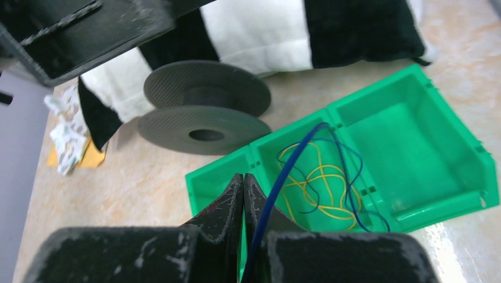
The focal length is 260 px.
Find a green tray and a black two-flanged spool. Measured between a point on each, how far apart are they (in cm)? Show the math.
Green tray: pixel (426, 182), depth ≈ 33.9 cm
Black two-flanged spool: pixel (209, 97), depth ≈ 37.4 cm
Gap in the image plane ≈ 32.0 cm
Depth gap = 37.4 - 33.9 = 3.5 cm
Straight-line distance = sqrt(gap in the image plane^2 + depth gap^2) = sqrt(32.0^2 + 3.5^2) = 32.2 cm
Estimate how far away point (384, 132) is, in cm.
37.9
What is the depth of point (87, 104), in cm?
51.4
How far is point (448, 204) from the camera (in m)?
0.288
